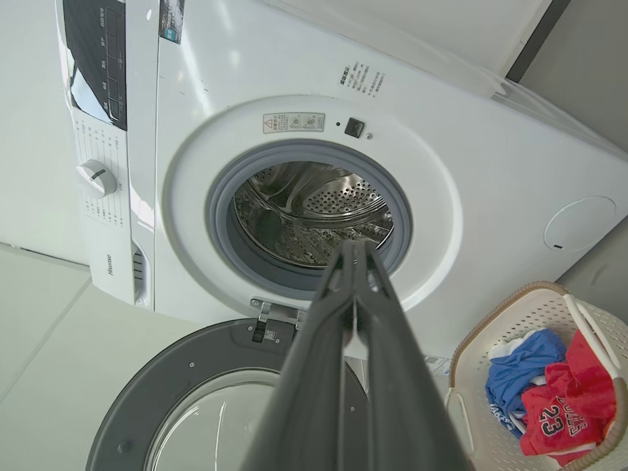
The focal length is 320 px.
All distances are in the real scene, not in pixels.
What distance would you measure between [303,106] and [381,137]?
0.109 meters

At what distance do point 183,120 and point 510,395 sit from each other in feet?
2.143

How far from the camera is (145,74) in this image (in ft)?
1.305

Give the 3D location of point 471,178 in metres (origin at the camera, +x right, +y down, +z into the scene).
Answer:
(0.220, -0.080, 0.432)

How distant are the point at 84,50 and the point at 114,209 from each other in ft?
0.769

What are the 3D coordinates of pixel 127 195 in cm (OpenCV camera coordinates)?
(-28.4, -6.1, 52.2)

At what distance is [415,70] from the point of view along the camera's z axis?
0.352 metres

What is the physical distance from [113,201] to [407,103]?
1.522 ft

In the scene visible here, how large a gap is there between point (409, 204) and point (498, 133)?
0.160 metres

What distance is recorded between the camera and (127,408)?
0.544 m

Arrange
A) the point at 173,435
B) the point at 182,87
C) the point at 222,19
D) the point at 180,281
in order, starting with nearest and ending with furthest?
1. the point at 222,19
2. the point at 182,87
3. the point at 173,435
4. the point at 180,281

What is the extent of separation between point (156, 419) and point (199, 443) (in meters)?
0.079

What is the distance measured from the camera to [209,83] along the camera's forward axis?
39.2 centimetres

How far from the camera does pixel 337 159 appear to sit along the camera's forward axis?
0.455 metres

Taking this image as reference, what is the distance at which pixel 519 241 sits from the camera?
493mm

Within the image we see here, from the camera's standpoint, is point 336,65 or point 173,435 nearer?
point 336,65

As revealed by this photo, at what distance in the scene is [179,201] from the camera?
52.8cm

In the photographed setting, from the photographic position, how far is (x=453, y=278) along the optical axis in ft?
1.825

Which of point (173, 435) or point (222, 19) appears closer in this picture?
point (222, 19)

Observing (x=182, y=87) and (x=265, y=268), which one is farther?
(x=265, y=268)

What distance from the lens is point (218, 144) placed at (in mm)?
456

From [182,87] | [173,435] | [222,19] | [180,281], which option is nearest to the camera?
[222,19]

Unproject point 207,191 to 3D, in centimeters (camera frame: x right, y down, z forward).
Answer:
(-16.2, -6.8, 51.2)
